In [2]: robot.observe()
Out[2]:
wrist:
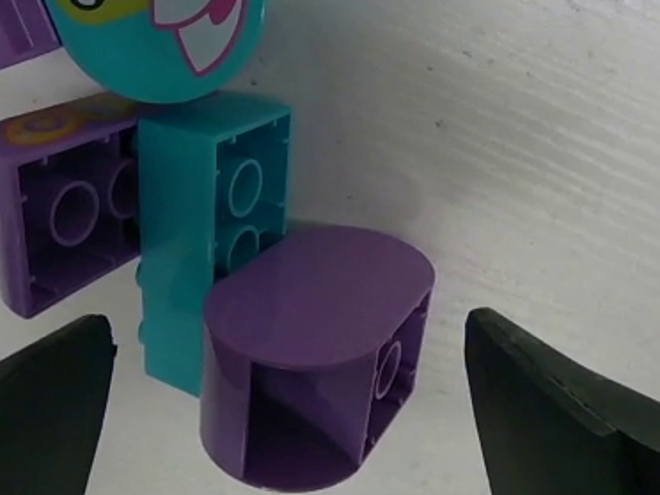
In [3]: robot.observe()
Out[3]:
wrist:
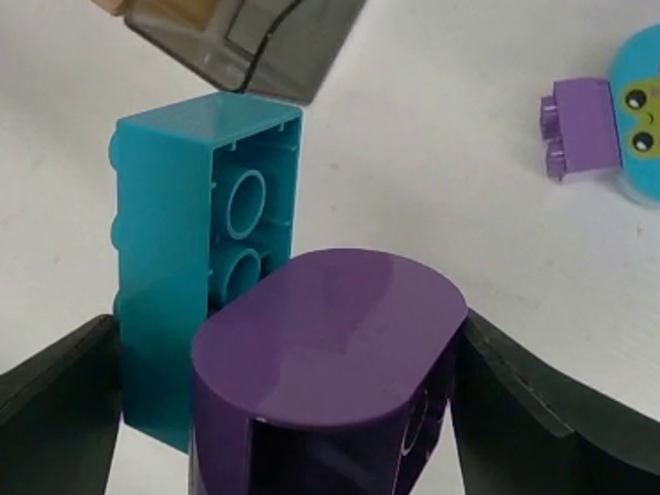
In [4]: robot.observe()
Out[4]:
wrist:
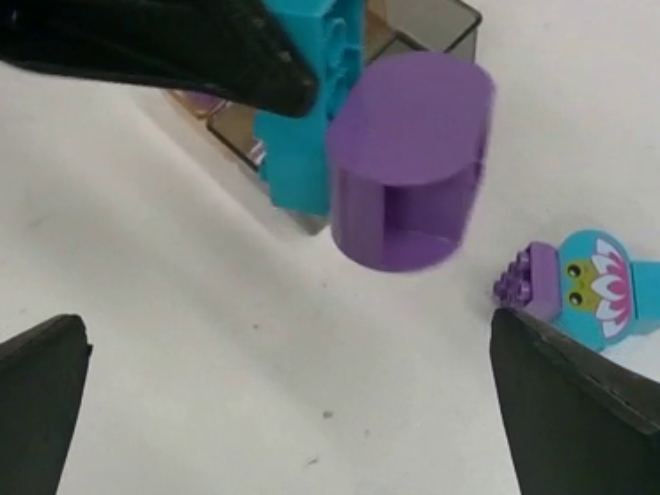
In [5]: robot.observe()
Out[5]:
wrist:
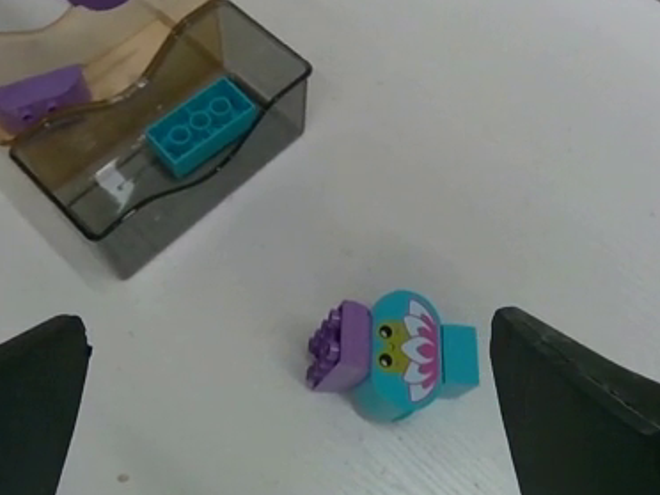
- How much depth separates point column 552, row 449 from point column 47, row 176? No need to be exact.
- 31 cm
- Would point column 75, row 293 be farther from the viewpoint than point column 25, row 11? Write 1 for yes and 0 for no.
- 0
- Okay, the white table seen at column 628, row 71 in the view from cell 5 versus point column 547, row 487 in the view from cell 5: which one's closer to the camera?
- point column 547, row 487 in the view from cell 5
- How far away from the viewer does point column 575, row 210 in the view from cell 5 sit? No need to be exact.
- 44 cm
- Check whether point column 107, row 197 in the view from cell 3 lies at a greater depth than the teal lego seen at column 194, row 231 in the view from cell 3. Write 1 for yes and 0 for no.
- 1
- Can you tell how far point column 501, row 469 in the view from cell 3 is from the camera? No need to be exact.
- 11 cm
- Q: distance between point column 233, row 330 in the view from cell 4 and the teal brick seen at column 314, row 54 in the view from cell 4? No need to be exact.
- 29 cm
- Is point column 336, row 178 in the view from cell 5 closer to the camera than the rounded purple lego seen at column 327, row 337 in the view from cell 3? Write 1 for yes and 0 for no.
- 0
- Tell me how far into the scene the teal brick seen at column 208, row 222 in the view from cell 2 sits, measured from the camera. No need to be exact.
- 14 cm
